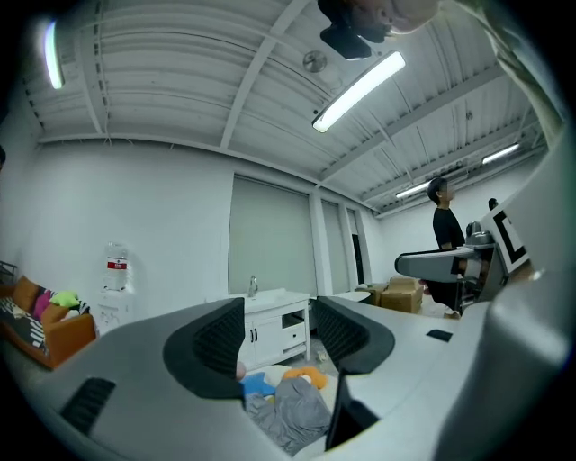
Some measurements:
* **the spot at (200, 189) depth from viewpoint:** 149 centimetres.
* **the spot at (347, 177) depth from viewpoint:** 262 centimetres.
* **the spot at (370, 288) depth from viewpoint:** 224 centimetres.
* **the spot at (323, 268) depth from viewpoint:** 225 centimetres.
* **the spot at (209, 194) depth from viewpoint:** 154 centimetres.
* **the spot at (316, 275) depth from viewpoint:** 232 centimetres.
